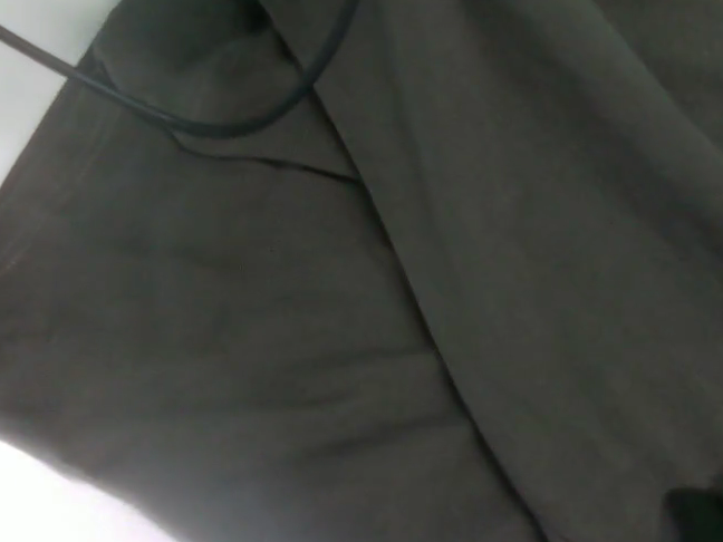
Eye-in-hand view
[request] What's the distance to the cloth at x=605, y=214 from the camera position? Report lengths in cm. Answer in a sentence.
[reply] The cloth at x=605, y=214 has a depth from the camera of 40.8 cm.
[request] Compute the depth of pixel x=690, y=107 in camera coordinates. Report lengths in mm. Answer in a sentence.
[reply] The range from the camera to pixel x=690, y=107 is 422 mm.
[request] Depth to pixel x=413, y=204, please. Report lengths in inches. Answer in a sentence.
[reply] Seen from the camera, pixel x=413, y=204 lies at a depth of 16.8 in.
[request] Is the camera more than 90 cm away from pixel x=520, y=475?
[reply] No.
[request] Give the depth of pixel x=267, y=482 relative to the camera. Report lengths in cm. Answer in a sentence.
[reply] The depth of pixel x=267, y=482 is 38.2 cm.
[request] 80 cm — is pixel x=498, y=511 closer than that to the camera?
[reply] Yes.
